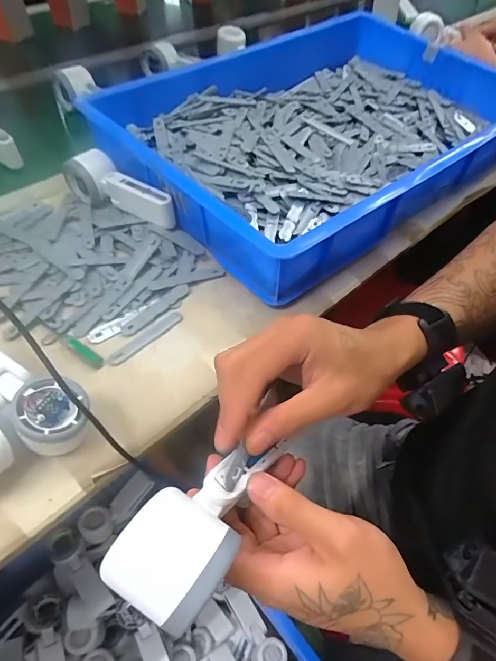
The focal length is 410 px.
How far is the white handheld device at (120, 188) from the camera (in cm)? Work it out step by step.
Edge pixels: (68, 159), (174, 229)
Actual size ≈ 16.9 cm
Size in pixels = √((174 − 68)² + (229 − 159)²) = 127 px
Distance = focal length × actual size ÷ size in pixels = 410 × 16.9 ÷ 127 = 54.6 cm
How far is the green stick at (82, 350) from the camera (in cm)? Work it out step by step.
Edge pixels: (64, 338), (102, 366)
Actual size ≈ 4.9 cm
Size in pixels = √((102 − 64)² + (366 − 338)²) = 47 px
Distance = focal length × actual size ÷ size in pixels = 410 × 4.9 ÷ 47 = 42.7 cm
